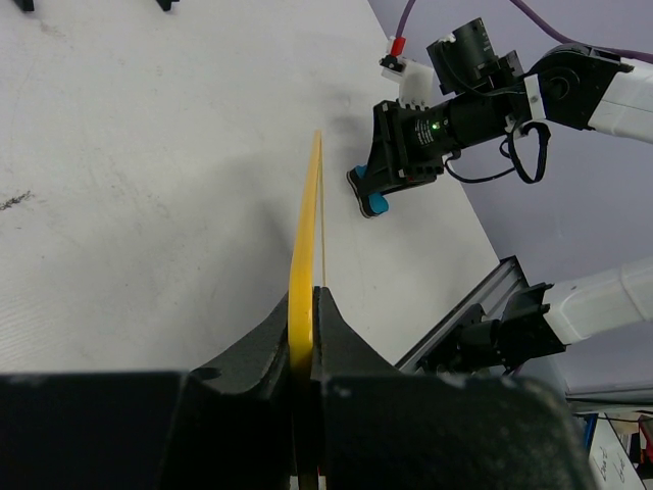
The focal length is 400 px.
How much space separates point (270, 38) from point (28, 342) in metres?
0.465

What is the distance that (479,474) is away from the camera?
0.030 meters

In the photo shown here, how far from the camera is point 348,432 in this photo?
3.2 cm

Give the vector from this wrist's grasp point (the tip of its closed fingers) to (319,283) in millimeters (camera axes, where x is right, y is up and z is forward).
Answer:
(0, -21, 305)

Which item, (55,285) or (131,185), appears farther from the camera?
(131,185)

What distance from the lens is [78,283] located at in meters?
0.297

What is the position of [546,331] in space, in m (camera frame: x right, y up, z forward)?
(0.261, -0.096, 0.468)

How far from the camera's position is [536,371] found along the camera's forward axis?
2.412 feet

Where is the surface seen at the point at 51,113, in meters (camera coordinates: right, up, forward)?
(-0.223, 0.111, 0.324)

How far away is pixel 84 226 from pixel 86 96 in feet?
0.403

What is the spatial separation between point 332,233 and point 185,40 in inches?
10.79

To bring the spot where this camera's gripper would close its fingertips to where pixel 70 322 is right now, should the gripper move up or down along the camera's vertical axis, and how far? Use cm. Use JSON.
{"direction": "down", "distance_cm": 3.5}

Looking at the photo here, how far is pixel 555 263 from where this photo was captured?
2.529 feet

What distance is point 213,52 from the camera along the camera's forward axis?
0.467 m

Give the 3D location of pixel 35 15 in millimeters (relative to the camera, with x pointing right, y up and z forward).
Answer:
(-249, 201, 342)

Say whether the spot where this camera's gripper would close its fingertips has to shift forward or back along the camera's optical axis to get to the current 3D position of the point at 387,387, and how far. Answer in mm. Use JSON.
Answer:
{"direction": "back", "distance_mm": 116}

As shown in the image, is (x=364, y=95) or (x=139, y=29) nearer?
(x=139, y=29)

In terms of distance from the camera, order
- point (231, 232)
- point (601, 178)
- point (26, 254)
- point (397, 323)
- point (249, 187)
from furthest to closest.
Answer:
point (601, 178) > point (397, 323) > point (249, 187) > point (231, 232) > point (26, 254)

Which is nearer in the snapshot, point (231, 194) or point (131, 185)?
point (131, 185)

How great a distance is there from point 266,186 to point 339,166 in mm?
135

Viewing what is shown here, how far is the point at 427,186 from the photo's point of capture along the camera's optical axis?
2.258ft

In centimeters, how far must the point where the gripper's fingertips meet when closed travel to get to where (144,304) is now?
22.4

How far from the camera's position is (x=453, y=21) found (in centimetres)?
75.7

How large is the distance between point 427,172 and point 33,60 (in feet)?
1.325

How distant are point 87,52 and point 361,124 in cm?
37.6

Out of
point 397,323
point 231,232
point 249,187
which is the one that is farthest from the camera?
point 397,323

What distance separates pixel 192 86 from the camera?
429 millimetres
